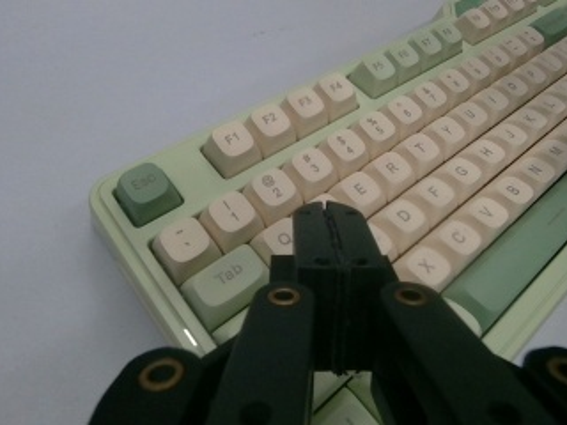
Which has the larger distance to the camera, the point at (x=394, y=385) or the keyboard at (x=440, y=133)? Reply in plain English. Depth comparison of the point at (x=394, y=385) and the keyboard at (x=440, y=133): the farther is the keyboard at (x=440, y=133).
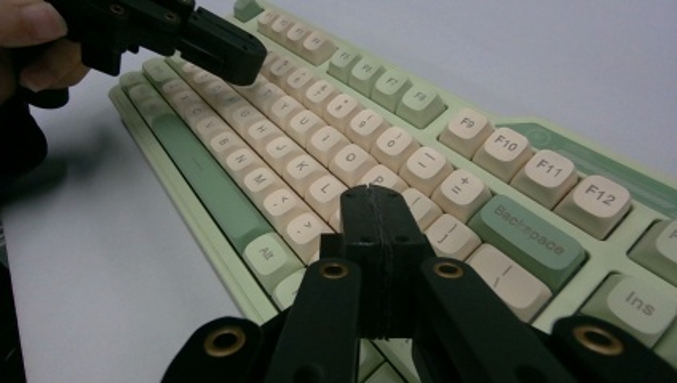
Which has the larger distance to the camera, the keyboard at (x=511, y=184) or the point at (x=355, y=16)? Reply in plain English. Depth comparison of the keyboard at (x=511, y=184) and the point at (x=355, y=16): the farther is the point at (x=355, y=16).
